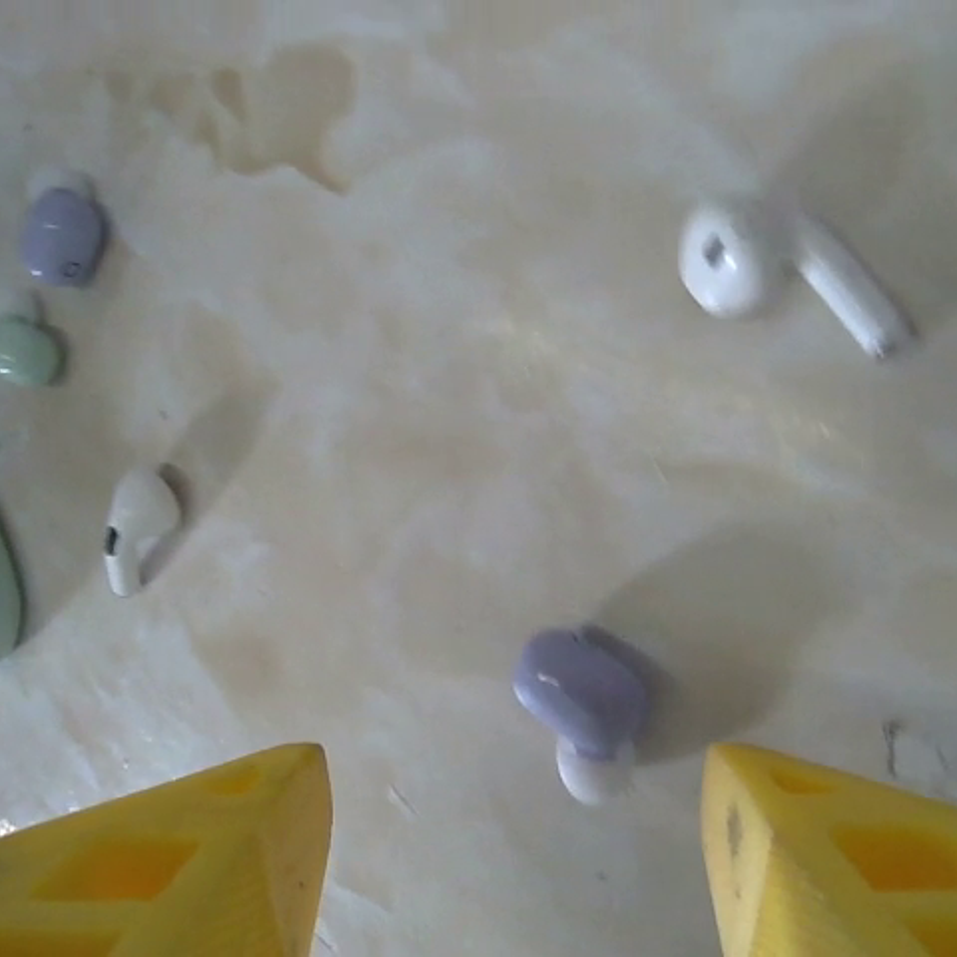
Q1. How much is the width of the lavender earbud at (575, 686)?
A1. 0.6 inches

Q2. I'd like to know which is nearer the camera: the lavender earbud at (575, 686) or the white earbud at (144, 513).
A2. the lavender earbud

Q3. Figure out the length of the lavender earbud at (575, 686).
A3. 1.0 inches

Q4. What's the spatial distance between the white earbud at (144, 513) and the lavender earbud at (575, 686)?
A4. 4.1 inches

